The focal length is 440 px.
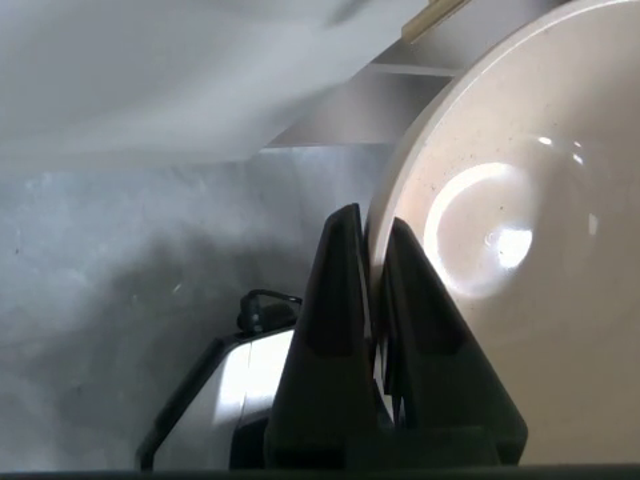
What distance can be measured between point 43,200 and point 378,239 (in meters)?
0.664

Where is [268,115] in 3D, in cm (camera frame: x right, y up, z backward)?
(-5.0, 12.3, -43.1)

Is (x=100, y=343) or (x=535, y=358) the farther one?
(x=100, y=343)

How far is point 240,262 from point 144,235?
0.159m

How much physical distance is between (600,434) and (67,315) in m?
0.683

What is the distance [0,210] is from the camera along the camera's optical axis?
0.601 meters

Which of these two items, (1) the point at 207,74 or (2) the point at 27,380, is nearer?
(1) the point at 207,74

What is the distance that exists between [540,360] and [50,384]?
0.696 m

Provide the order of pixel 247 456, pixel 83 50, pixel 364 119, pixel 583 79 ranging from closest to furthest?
pixel 583 79, pixel 83 50, pixel 247 456, pixel 364 119

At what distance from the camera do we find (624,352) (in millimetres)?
153

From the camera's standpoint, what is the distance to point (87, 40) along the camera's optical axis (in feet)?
0.759

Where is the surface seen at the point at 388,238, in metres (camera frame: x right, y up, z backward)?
(0.016, 0.001, -0.099)

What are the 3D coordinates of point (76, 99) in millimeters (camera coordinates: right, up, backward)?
(-167, 97, -303)

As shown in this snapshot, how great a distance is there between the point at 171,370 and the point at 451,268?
0.655m

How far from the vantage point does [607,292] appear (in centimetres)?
15.9

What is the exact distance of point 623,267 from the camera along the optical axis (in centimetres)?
15.7

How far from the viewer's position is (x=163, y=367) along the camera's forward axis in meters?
0.707

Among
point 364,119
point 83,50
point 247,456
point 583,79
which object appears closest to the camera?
point 583,79

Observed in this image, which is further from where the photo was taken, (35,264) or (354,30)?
(35,264)

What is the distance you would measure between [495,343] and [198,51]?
0.752ft

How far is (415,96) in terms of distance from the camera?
771mm

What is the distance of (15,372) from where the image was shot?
61.8cm

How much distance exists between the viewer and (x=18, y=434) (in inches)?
24.64
